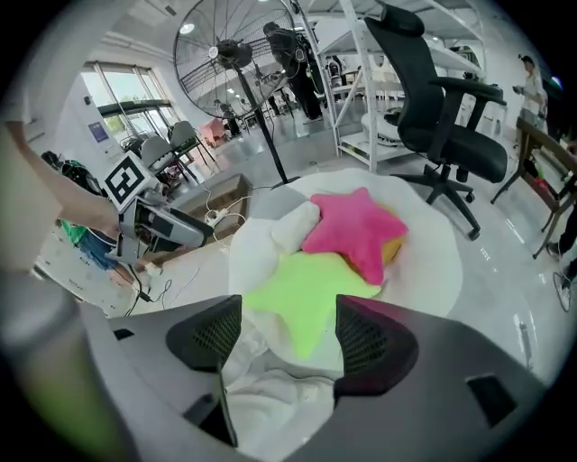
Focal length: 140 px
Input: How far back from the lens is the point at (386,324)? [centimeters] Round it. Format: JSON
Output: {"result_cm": 4}
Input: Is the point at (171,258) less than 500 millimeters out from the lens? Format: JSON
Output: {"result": false}
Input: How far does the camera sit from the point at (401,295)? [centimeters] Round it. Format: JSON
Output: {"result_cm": 27}
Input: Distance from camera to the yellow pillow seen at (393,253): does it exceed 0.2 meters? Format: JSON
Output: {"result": true}
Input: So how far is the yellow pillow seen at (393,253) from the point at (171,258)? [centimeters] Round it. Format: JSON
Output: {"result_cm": 163}
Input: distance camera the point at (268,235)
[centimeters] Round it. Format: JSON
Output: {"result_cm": 59}
